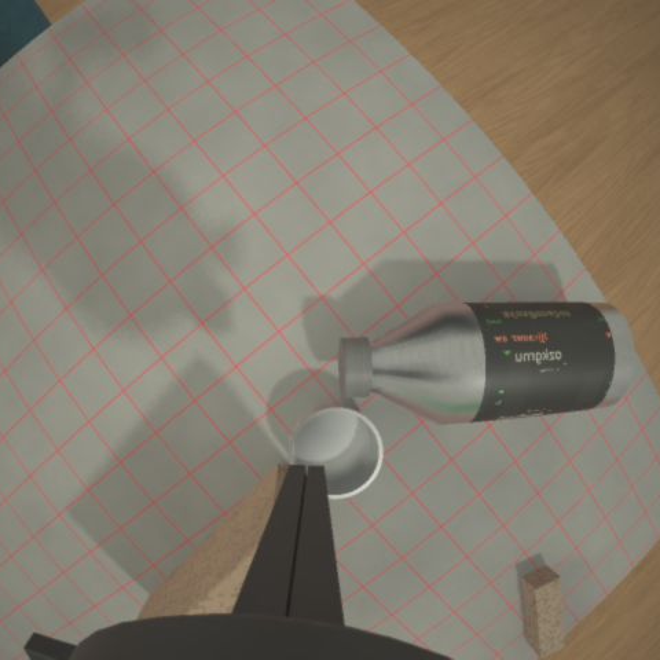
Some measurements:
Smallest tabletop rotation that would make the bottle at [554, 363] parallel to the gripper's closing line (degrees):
2
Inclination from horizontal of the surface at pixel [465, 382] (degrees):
14
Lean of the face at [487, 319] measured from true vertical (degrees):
46
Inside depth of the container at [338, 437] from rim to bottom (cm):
2.2
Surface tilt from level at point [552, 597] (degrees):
0
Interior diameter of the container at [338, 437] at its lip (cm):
4.5
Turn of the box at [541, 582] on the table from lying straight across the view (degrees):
75
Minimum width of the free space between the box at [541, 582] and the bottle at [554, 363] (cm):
11.7
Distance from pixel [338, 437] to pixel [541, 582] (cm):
17.2
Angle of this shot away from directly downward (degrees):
5
